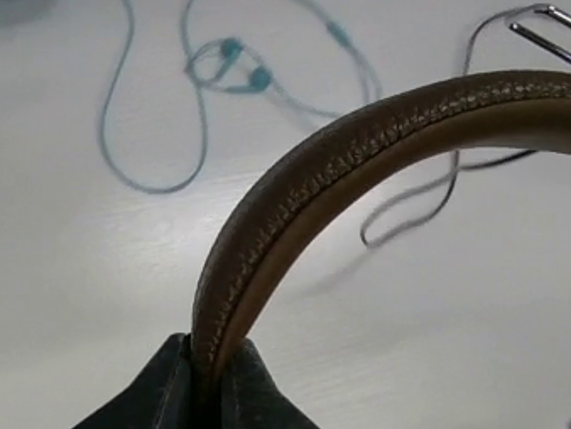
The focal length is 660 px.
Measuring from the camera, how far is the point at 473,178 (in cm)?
57.3

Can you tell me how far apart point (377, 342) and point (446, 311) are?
0.065 metres

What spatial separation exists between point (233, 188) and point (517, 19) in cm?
31.8

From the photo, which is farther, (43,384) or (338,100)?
(338,100)

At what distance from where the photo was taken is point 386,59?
58.2 centimetres

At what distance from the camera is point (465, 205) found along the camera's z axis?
0.564 metres

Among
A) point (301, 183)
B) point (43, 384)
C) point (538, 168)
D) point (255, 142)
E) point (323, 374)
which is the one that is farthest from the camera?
point (538, 168)

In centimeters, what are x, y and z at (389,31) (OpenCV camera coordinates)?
(8.8, -15.6, 59.1)

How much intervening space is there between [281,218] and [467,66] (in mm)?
524

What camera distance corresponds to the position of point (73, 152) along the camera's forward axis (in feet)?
1.588

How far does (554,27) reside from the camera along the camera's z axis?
64.2cm

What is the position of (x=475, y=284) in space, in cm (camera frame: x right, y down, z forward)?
(15.3, 5.8, 54.5)

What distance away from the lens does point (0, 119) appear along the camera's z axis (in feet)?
1.562

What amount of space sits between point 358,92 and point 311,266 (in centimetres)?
15.6

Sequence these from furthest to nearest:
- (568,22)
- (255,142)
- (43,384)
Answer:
(568,22) > (255,142) > (43,384)

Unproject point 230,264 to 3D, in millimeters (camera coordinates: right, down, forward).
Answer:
(-10, 9, 120)

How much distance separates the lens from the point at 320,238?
1.703ft

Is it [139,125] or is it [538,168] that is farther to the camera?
[538,168]

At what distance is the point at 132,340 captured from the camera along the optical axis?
1.502 feet

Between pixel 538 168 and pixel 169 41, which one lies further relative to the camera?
pixel 538 168

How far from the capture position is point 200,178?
0.506 metres

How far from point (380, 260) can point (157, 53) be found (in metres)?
0.239
